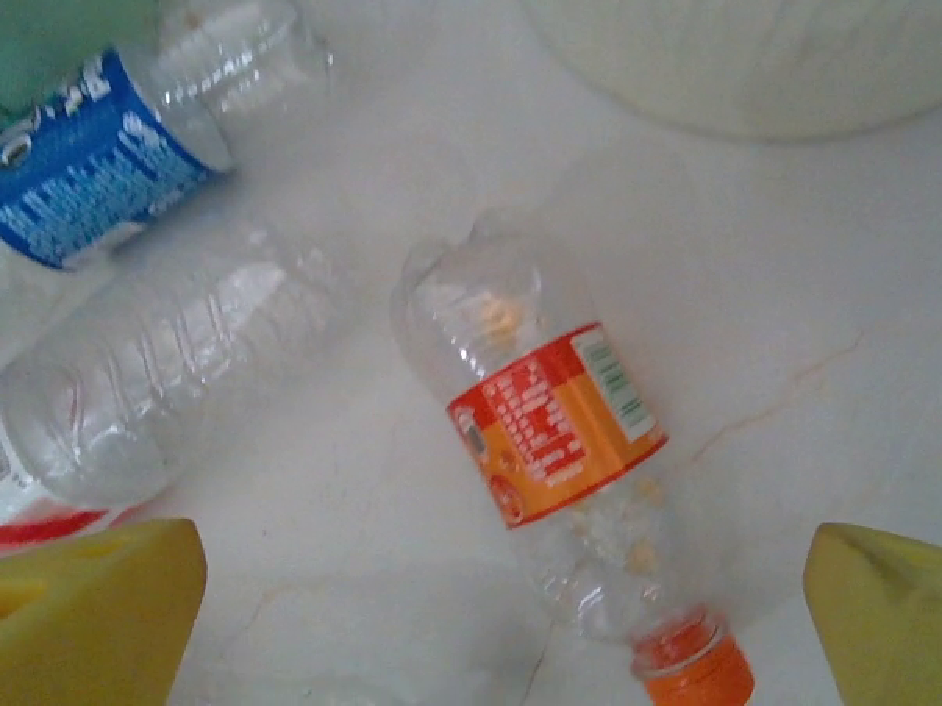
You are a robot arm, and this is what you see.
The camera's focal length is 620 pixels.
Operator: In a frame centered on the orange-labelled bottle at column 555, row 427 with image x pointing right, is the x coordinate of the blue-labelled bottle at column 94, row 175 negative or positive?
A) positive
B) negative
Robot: B
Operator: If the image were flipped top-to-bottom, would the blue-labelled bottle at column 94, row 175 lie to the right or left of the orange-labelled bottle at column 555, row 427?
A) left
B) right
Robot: A
